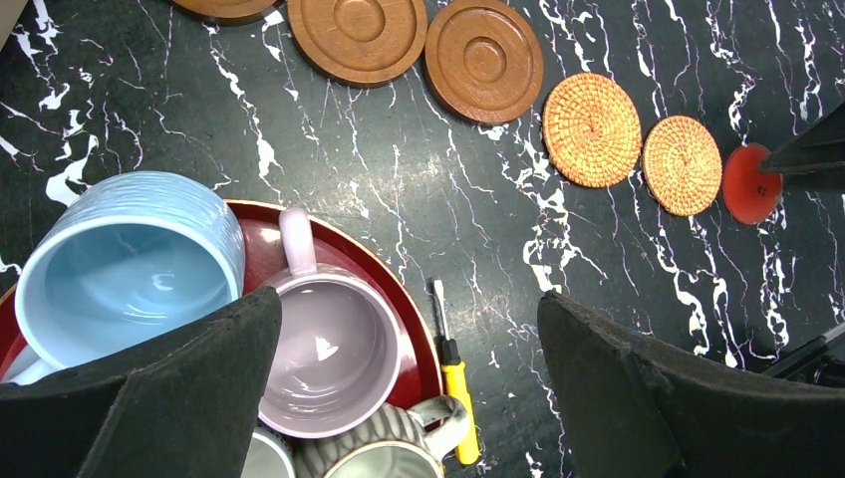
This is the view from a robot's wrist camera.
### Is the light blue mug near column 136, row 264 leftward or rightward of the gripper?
Left.

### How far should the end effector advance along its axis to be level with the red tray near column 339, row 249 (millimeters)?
About 115mm.

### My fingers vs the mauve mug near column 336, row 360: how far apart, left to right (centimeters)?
Left: 4.9cm.

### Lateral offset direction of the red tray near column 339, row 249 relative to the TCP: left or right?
Left.

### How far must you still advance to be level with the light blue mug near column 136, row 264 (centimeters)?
About 8.1cm.

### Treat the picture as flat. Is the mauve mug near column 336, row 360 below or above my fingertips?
Below.

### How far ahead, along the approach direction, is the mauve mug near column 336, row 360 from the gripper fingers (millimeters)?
About 39mm.

